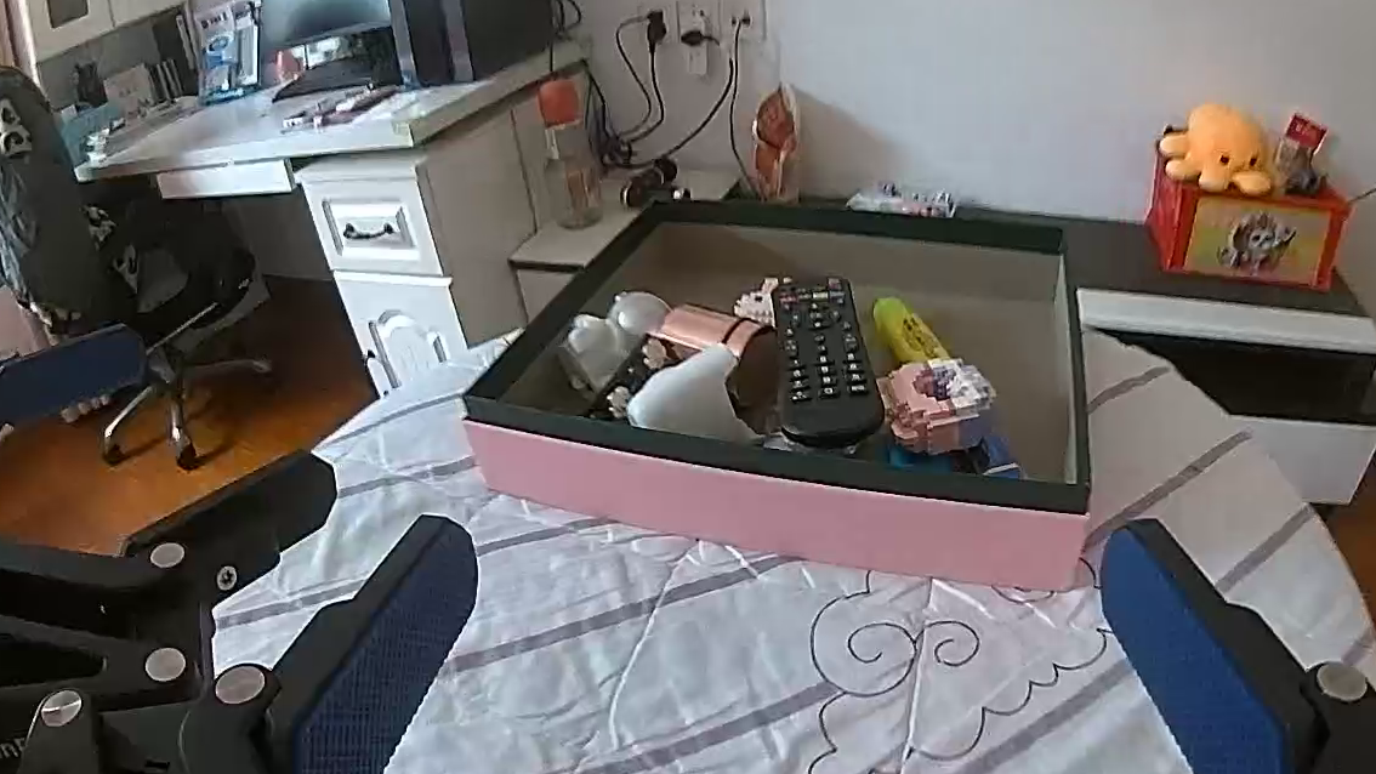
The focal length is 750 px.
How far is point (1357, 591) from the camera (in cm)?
24.8
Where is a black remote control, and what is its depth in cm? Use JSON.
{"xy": [828, 394], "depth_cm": 32.7}
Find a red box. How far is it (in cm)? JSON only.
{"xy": [1285, 242], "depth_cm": 103.2}
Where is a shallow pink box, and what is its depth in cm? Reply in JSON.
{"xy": [989, 285], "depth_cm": 47.4}
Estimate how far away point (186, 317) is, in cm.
138.8
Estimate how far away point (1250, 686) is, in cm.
6.8
